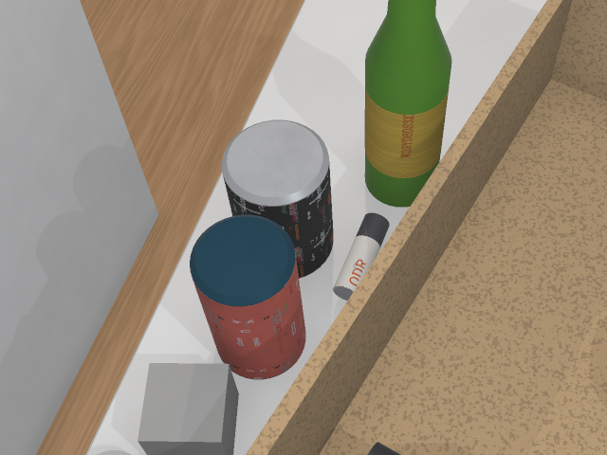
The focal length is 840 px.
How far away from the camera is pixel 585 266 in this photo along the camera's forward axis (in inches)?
25.16

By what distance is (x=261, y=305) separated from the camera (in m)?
0.514

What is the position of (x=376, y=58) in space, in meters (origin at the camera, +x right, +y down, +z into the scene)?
(0.049, -0.114, 0.567)

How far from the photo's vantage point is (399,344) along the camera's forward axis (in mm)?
614

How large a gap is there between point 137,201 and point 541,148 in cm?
82.0

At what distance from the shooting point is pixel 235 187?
0.569m

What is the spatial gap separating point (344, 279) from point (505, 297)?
4.79 inches

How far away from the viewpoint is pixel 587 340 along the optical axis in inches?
23.86

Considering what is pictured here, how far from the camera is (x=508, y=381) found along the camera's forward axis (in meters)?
0.593

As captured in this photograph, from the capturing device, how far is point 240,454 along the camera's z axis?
58.0cm

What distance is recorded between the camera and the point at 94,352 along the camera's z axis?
4.394ft

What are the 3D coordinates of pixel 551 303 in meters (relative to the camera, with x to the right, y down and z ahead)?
(0.185, 0.057, 0.624)

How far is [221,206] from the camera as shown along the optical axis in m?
0.694

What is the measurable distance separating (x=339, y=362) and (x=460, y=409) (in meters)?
0.125

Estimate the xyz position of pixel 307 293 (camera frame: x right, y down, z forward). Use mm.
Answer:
(3, 50, 645)

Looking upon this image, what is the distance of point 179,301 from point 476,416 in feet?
0.776

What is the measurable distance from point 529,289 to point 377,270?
0.173m
